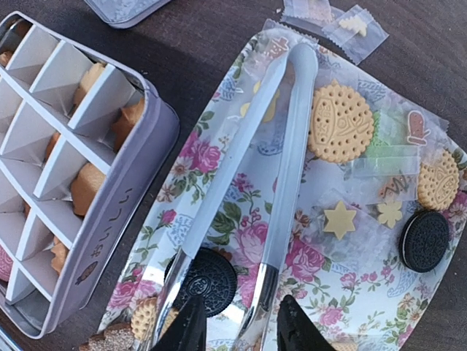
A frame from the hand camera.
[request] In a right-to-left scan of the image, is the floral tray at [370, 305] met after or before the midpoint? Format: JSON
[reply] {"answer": "before"}
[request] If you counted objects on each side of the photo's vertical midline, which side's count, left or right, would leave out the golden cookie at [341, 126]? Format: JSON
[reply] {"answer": "left"}
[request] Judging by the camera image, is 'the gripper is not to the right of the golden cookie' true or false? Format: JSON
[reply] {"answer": "true"}
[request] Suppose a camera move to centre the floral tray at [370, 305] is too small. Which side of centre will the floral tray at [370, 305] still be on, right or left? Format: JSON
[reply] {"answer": "right"}
